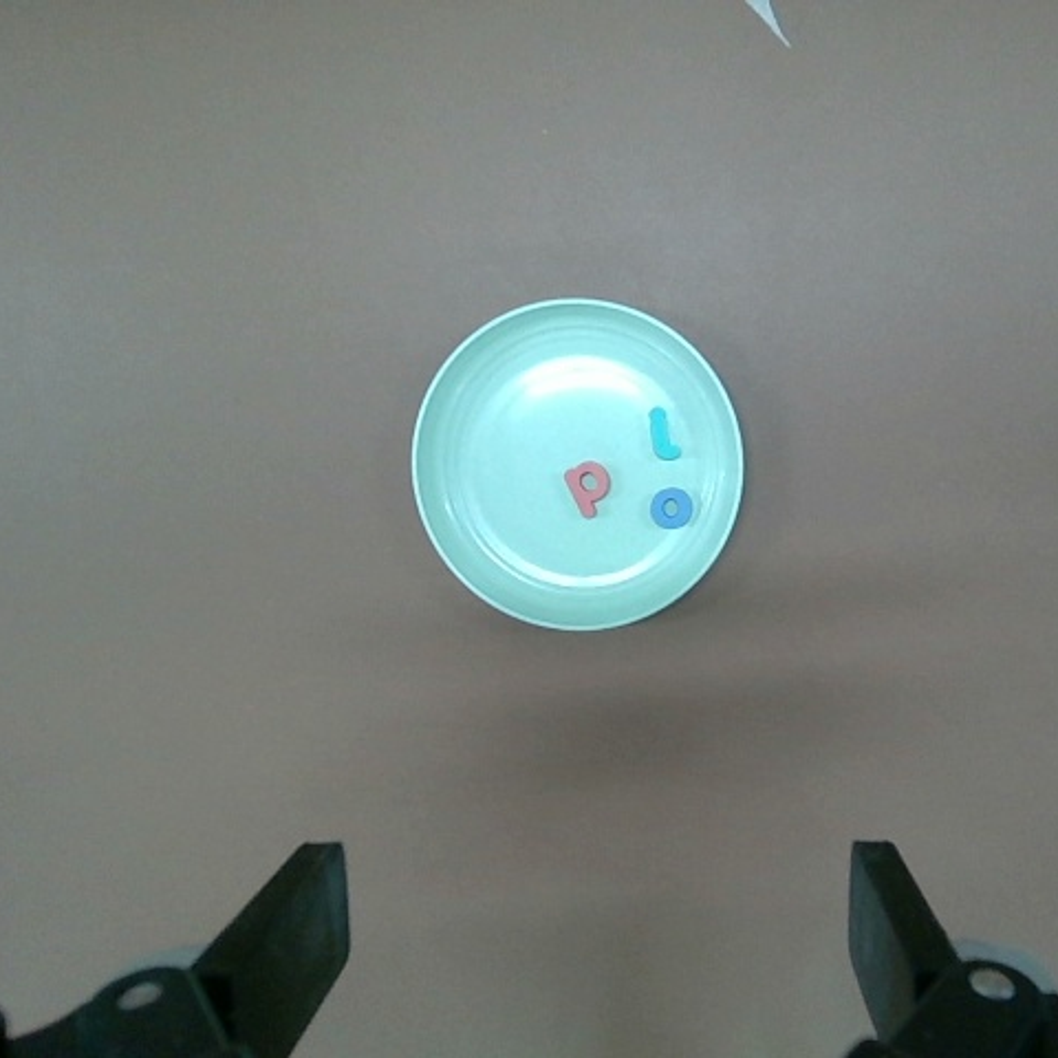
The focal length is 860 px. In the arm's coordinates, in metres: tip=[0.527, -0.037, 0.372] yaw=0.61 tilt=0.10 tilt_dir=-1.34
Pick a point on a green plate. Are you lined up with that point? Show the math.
Green plate: pixel (576, 439)
Where the gripper would land: (661, 529)
Offset right in the picture ~ -0.051 m
Offset up in the picture ~ 0.056 m
Picture right, in the arm's axes = (cos(yaw), sin(yaw)) = (cos(0.61), sin(0.61)) = (0.820, 0.573)
Picture up, in the arm's axes = (-sin(yaw), cos(yaw)) = (-0.573, 0.820)
Move = offset right * picture right + offset up * picture up = -0.051 * (0.820, 0.573) + 0.056 * (-0.573, 0.820) = (-0.074, 0.017) m
Target = tip + move = (0.527, -0.037) + (-0.074, 0.017) = (0.453, -0.020) m
Distance to move = sqrt((-0.074)**2 + 0.017**2) = 0.076 m
Lined up (within 0.02 m)? 0.076 >= 0.02, so no
